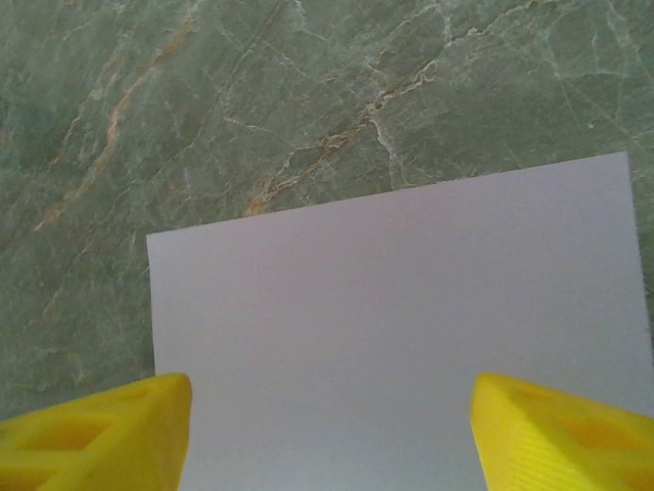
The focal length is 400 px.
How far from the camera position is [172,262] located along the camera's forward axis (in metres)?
0.190

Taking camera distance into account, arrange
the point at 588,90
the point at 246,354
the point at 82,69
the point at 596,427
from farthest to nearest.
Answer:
the point at 82,69 > the point at 246,354 > the point at 588,90 > the point at 596,427

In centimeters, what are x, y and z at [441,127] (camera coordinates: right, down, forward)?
(3.5, -3.7, 12.7)

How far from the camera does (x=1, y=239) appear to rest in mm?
283

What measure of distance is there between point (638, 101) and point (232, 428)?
0.180 meters

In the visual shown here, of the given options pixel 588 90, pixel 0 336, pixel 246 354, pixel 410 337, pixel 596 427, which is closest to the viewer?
pixel 596 427

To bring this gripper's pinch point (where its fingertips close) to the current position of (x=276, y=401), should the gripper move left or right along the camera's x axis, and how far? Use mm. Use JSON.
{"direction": "left", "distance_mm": 22}

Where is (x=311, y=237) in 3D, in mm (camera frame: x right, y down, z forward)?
(-8, -2, 151)

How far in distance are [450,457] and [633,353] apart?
0.197 feet

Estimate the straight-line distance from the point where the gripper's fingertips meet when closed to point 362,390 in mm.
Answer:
49

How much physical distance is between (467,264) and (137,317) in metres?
0.165

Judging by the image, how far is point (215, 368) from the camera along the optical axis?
6.86 inches

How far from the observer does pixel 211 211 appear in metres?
0.178

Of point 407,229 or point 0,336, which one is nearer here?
point 407,229

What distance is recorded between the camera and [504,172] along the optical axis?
0.117 metres

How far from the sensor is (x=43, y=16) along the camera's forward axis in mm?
260

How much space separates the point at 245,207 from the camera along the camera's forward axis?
0.167 m

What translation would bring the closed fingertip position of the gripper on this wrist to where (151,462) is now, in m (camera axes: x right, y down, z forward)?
(-0.034, 0.007, -0.019)

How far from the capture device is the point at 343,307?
143 millimetres

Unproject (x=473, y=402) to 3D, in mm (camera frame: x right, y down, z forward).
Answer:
(34, 38, 94)

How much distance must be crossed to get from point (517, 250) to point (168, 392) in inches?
3.86

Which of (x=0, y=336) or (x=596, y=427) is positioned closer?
(x=596, y=427)

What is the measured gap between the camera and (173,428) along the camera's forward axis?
8.4 centimetres

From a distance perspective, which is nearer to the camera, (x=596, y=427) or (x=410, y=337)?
(x=596, y=427)

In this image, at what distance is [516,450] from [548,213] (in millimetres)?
66

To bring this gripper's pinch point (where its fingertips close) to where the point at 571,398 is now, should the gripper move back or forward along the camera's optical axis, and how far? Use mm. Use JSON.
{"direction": "back", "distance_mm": 17}

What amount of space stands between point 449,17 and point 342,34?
3.9 centimetres
